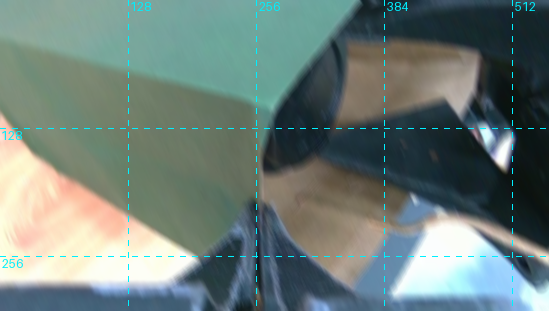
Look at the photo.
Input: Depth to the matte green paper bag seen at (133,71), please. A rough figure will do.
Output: 122 mm.
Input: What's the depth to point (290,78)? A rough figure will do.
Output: 106 mm.
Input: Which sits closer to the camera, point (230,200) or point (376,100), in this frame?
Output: Point (230,200).
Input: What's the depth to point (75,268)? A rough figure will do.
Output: 314 mm.
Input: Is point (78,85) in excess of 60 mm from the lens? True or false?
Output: True.
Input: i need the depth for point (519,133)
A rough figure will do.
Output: 165 mm.
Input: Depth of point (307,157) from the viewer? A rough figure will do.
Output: 210 mm.
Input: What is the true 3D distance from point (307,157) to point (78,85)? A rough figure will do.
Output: 114 mm.
